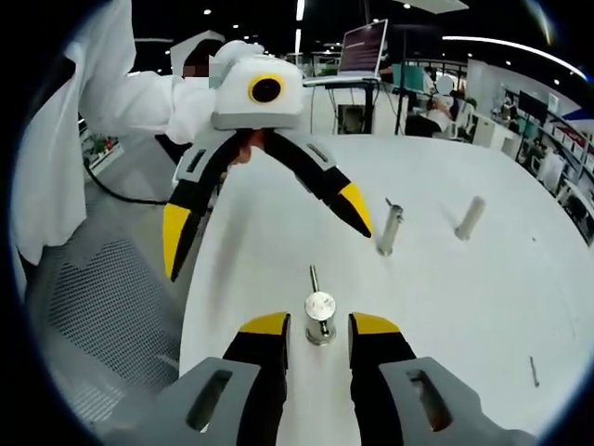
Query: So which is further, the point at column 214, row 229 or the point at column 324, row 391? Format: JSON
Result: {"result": "point at column 214, row 229"}
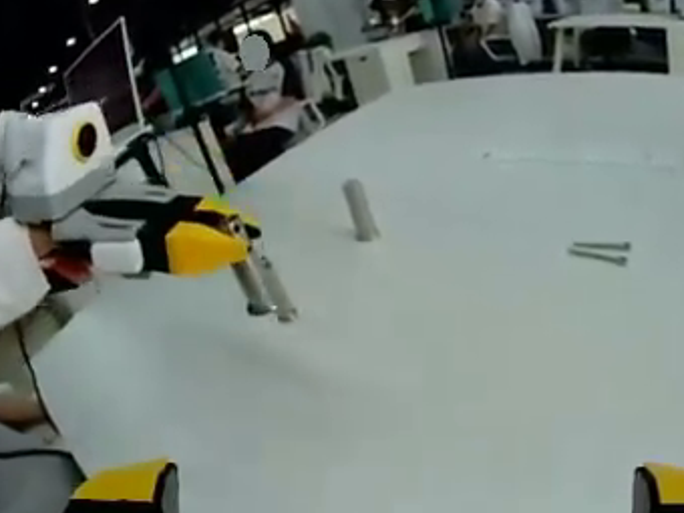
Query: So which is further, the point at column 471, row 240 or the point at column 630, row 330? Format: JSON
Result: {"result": "point at column 471, row 240"}
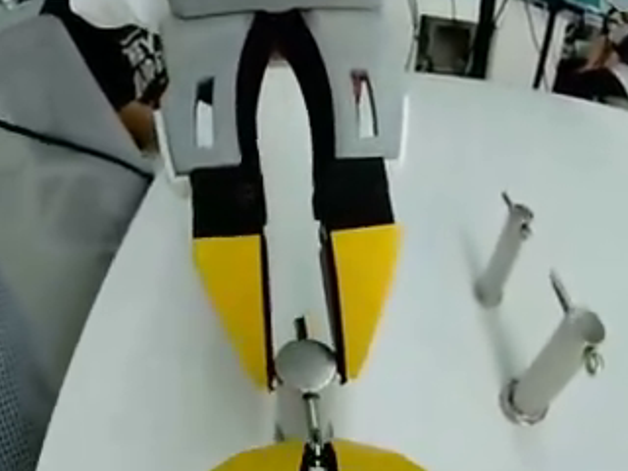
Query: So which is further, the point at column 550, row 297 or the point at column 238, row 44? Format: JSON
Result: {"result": "point at column 550, row 297"}
